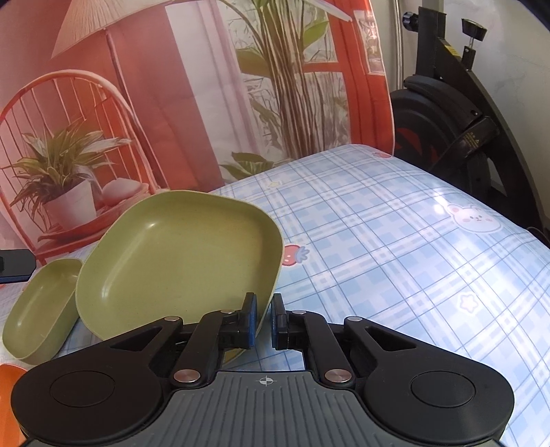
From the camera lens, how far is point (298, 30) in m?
0.347

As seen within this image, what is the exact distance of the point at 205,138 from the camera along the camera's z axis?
0.453 metres

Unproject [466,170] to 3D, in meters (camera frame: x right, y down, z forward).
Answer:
(0.425, -0.145, 0.397)

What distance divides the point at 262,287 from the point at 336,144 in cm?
44.3

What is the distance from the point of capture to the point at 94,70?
0.994ft

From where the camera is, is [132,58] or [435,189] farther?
[132,58]

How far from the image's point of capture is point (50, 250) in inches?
19.05

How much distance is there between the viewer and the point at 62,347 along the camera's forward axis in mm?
187

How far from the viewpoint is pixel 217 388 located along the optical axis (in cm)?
5.2

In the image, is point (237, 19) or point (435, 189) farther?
point (237, 19)

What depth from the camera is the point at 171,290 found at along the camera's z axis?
0.546 feet

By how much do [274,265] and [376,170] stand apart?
20.6 cm

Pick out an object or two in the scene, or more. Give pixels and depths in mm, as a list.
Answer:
- blue checked tablecloth (395, 248): 188 mm

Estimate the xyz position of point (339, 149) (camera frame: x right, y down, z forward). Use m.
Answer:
(0.115, -0.136, 0.357)

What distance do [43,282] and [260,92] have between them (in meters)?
0.469

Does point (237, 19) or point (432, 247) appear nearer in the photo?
point (432, 247)

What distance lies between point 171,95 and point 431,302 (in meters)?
0.471

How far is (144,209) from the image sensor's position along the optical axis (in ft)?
0.635
